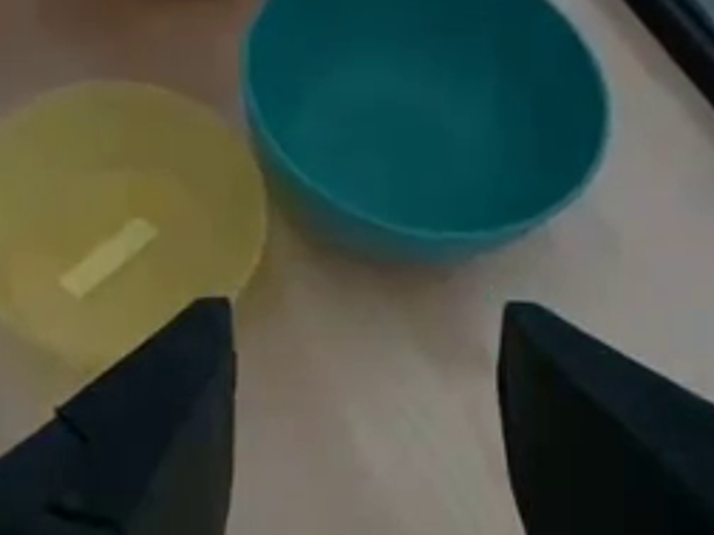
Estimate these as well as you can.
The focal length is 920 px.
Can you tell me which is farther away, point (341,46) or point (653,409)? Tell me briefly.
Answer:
The farther one is point (341,46).
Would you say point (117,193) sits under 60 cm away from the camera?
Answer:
yes
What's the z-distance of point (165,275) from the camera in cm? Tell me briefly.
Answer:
37.8 cm from the camera.
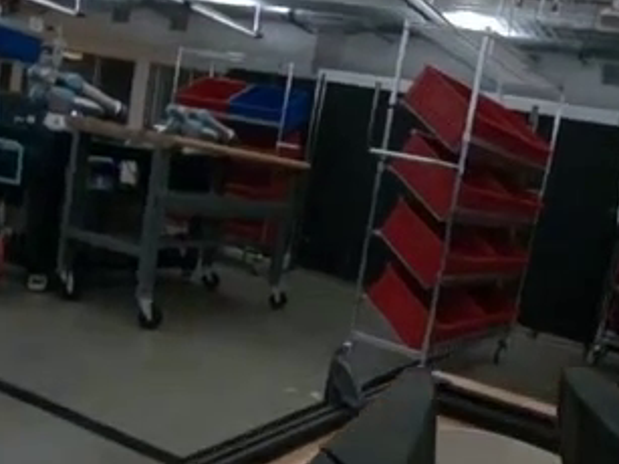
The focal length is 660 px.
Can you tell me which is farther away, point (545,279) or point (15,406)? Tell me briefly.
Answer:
The farther one is point (545,279).
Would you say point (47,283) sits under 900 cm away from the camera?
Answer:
yes
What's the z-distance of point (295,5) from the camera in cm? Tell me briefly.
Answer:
525.2 cm from the camera.
